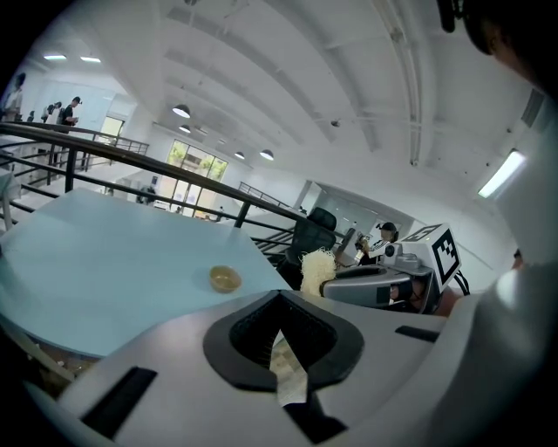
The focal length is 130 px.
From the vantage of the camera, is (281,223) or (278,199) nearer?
(281,223)

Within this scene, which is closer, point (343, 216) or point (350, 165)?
point (350, 165)

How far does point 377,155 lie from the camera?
2.984m

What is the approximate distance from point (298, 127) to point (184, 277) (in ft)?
16.805

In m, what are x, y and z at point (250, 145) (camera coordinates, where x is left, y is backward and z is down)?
(1.432, -6.458, -4.302)

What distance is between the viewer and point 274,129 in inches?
178.72

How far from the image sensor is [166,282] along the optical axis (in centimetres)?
31.4

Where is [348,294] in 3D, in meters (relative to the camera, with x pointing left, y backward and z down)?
(-0.077, -0.122, 0.076)

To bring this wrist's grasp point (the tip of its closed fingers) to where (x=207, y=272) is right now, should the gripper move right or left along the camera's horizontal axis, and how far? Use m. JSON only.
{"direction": "left", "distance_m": 0.276}

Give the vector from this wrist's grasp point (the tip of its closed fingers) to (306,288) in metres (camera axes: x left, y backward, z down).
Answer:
(-0.028, -0.041, 0.025)

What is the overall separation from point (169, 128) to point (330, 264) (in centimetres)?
837.8

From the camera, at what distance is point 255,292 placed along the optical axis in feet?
1.578

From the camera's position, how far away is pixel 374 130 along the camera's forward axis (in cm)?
238.1

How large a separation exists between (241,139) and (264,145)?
4.421 feet

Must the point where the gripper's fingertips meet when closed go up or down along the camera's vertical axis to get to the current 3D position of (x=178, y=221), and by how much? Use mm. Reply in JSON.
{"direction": "up", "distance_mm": 73}

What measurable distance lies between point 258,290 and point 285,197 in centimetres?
506.3

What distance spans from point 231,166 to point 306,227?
22.181 ft

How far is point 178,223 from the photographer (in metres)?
0.658

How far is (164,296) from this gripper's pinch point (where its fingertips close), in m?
0.387

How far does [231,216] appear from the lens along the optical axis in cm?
113.4

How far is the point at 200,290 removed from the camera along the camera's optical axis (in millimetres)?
366

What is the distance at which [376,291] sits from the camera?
0.109 metres

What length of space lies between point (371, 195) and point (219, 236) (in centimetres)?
379.7

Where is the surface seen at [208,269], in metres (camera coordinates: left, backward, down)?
(0.272, -0.478, 0.178)

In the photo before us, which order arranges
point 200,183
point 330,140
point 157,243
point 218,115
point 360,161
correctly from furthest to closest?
point 218,115 > point 330,140 > point 360,161 > point 200,183 > point 157,243

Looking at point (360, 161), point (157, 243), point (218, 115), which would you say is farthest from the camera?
point (218, 115)

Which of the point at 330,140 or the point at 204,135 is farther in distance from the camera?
the point at 204,135
